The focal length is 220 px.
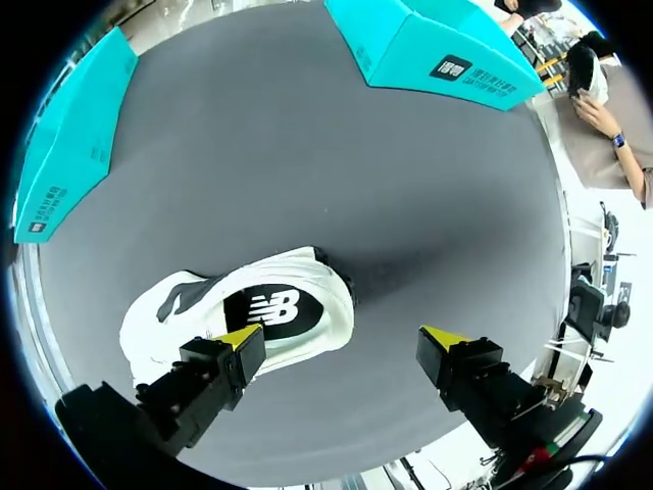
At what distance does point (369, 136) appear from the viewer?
0.787 feet

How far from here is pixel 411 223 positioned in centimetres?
25.5

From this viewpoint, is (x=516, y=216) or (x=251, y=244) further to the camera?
(x=516, y=216)

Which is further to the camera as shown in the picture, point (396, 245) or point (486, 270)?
point (486, 270)

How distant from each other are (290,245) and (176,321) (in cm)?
13.9

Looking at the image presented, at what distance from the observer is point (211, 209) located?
204 mm

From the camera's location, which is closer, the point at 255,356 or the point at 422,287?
the point at 255,356

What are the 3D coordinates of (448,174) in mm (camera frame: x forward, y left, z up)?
(267, -152, 111)

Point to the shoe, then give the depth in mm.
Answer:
(240, 319), 179 mm

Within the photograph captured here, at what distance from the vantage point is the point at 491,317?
29.8cm

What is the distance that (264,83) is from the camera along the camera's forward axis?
0.207 m

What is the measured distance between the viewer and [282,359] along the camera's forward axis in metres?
0.152

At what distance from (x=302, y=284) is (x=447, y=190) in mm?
240

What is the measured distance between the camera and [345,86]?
0.230 metres

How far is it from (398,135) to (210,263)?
11.04 inches

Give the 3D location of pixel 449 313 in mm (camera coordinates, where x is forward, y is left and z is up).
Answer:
(274, -155, -90)

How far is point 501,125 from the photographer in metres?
0.303

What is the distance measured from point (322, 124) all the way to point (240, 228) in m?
0.156
